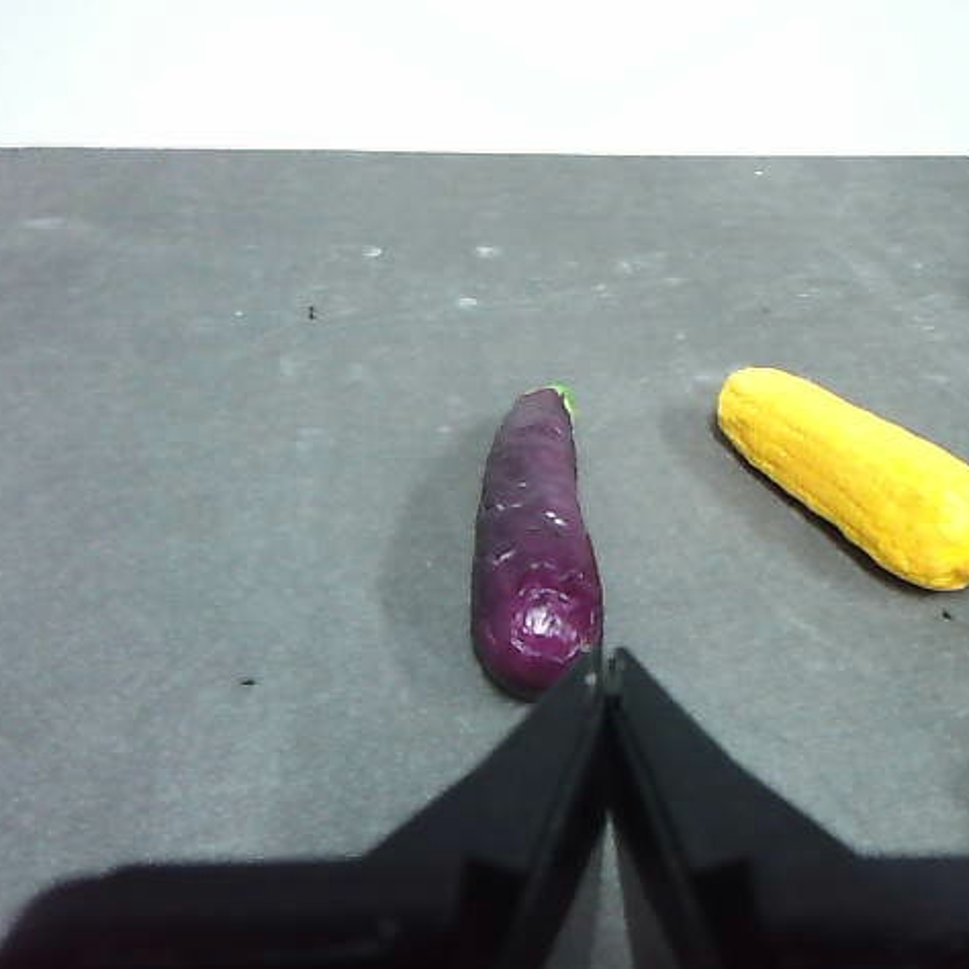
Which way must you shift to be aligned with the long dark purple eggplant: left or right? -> left
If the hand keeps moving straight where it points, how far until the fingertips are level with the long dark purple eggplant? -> 10.6 centimeters
